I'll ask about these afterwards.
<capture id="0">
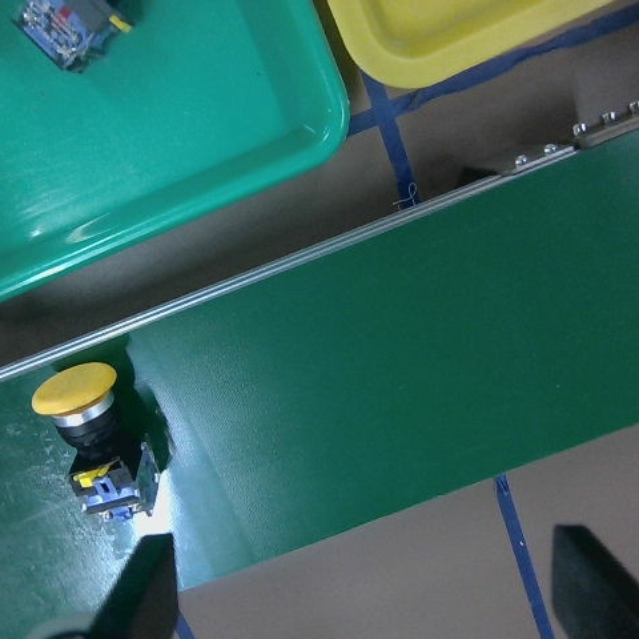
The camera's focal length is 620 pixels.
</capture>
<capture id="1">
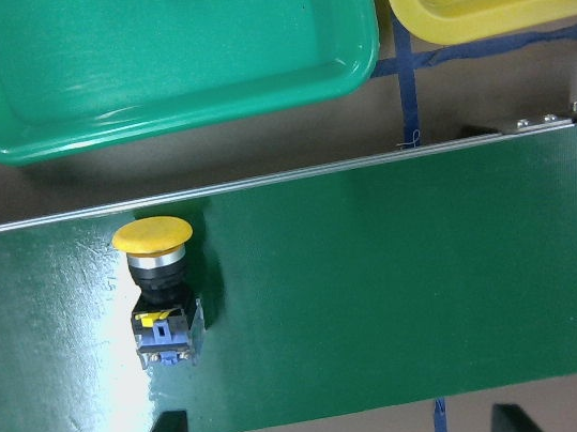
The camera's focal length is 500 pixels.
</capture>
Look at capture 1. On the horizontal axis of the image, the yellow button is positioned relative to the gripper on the left.
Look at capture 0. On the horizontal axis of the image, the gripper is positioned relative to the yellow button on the right.
